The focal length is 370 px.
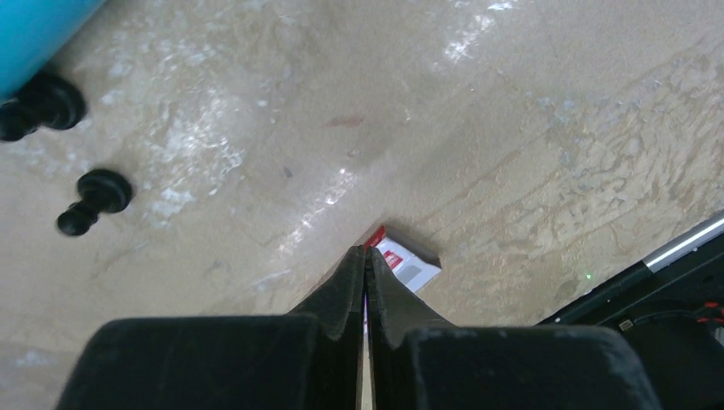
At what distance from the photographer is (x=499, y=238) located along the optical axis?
20.1 centimetres

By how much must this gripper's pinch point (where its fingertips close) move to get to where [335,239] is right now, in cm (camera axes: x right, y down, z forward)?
(-1.5, -1.1, 4.6)

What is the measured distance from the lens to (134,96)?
0.146 metres

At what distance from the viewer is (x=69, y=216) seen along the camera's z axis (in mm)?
142

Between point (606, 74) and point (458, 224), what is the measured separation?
0.092 meters

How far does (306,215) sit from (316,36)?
3.26 inches

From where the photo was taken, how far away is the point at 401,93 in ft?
0.500

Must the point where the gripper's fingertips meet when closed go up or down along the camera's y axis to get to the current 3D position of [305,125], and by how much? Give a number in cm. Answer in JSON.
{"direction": "up", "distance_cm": 6.2}

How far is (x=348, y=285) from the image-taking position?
10.0 cm

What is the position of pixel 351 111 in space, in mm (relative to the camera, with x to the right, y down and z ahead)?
(-7, -41, 155)

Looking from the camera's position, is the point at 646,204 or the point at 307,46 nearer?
the point at 307,46

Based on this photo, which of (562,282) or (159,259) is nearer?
(159,259)

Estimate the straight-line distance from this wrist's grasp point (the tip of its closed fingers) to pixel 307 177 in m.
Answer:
0.054

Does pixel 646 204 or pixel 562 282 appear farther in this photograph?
pixel 562 282

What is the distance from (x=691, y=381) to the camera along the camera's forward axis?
0.193 m

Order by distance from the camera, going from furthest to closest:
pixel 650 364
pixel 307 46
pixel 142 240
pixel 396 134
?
pixel 650 364, pixel 142 240, pixel 396 134, pixel 307 46

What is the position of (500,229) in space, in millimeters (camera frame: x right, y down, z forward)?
(70, 10, 198)

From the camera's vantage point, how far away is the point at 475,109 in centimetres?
15.8

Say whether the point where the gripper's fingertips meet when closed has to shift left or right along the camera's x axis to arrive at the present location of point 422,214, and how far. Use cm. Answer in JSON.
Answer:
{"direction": "right", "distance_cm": 2.9}

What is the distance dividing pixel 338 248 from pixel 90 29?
0.136 meters

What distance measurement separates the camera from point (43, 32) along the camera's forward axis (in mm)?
109

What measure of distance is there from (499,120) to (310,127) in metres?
0.083

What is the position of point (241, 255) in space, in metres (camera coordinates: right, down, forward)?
(-0.068, 0.024, 0.196)

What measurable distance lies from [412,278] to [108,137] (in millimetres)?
154

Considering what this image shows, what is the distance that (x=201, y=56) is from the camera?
139 millimetres

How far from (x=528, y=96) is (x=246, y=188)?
13.1 cm

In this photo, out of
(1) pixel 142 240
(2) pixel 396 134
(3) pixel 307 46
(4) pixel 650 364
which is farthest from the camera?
(4) pixel 650 364
